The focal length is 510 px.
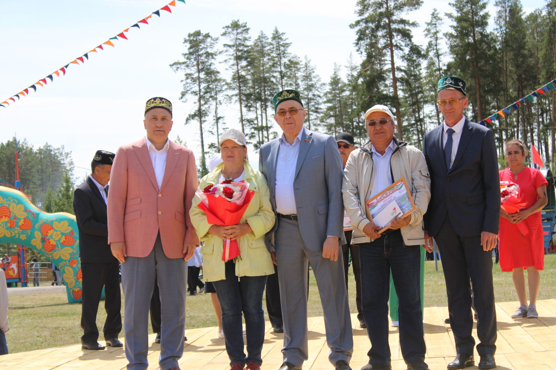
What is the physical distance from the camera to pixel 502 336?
4832 mm

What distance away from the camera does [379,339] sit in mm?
3924

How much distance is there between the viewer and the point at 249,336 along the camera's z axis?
4082 mm

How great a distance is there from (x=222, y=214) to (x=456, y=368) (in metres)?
2.15

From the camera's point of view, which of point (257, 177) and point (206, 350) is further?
point (206, 350)

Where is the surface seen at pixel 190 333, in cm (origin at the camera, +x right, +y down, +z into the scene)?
(-106, 180, 613)

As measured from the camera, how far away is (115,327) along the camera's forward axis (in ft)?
18.7

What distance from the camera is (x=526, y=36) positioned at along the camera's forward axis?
37844 mm

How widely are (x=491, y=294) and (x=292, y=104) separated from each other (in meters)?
2.20

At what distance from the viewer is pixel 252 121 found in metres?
35.0

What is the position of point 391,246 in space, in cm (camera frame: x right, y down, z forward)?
(89, 48, 395)

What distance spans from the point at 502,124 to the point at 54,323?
33.9 m

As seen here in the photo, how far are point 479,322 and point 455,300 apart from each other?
239 mm

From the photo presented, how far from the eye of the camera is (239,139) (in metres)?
4.25

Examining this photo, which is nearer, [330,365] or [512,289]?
[330,365]

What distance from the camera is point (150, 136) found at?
436cm

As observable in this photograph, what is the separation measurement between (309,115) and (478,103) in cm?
1552

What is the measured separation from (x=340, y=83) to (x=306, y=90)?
3708 mm

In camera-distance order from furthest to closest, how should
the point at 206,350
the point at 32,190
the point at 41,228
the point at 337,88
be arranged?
the point at 32,190 > the point at 337,88 > the point at 41,228 > the point at 206,350

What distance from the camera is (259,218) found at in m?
4.04

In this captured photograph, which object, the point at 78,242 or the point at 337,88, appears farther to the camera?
the point at 337,88

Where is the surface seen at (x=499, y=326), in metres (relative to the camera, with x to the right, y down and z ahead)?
(2.33, 1.49, 5.31)

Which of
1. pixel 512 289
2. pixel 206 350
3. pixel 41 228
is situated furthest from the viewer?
pixel 41 228
